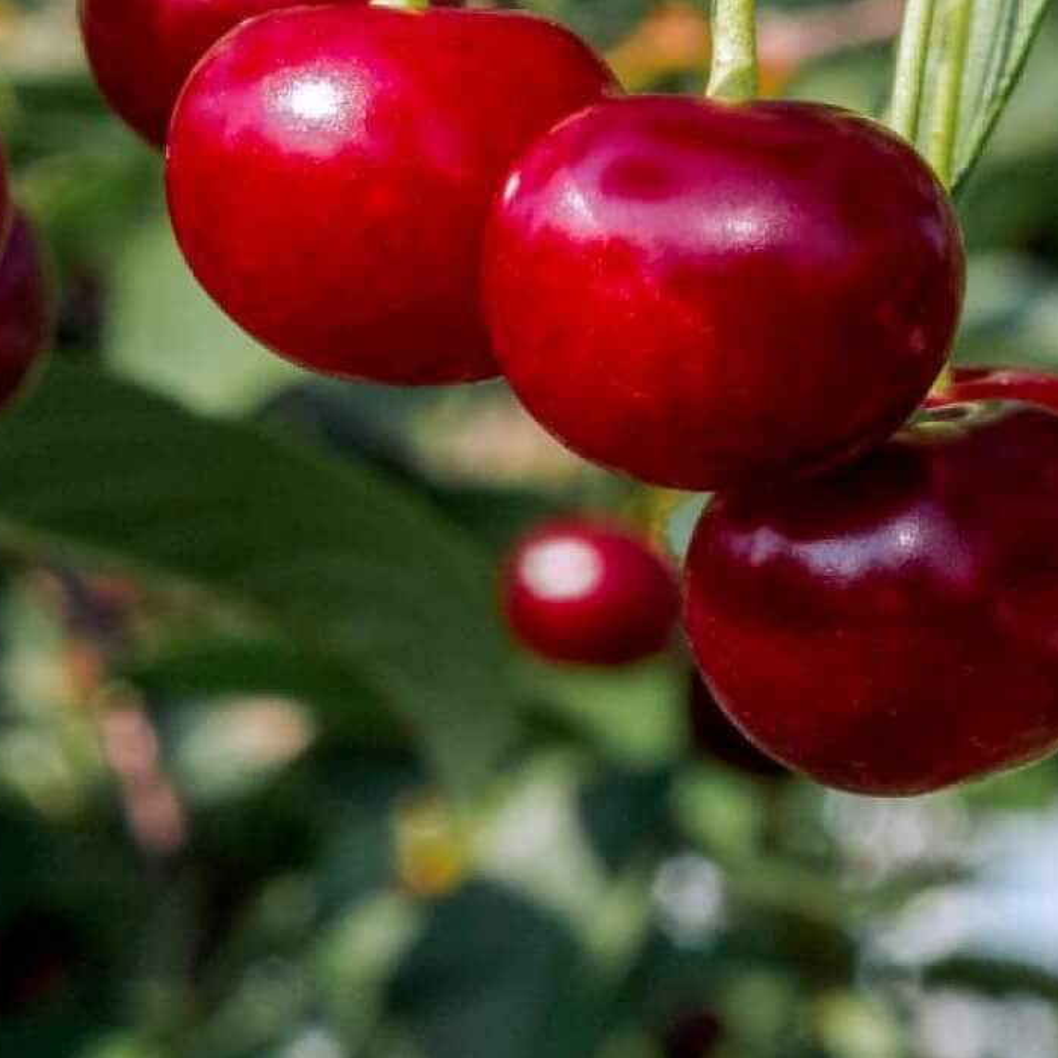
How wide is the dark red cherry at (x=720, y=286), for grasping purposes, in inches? Close to 0.8 in.
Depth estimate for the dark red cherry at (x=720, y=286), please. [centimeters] It's roughly 20.6 cm from the lens.
